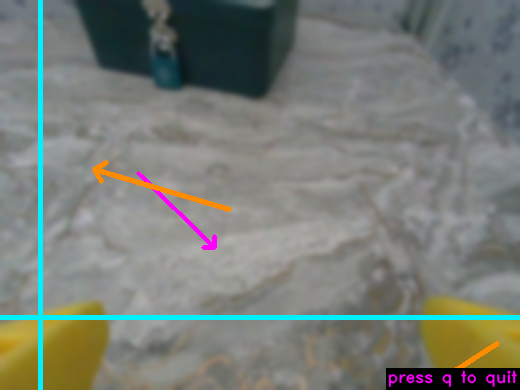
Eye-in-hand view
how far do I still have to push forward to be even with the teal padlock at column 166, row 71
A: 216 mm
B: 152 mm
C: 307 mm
A: 216 mm
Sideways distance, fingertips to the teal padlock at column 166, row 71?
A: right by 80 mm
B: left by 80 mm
B: left by 80 mm
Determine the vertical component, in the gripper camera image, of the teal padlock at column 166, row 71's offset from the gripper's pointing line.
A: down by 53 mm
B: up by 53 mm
B: up by 53 mm
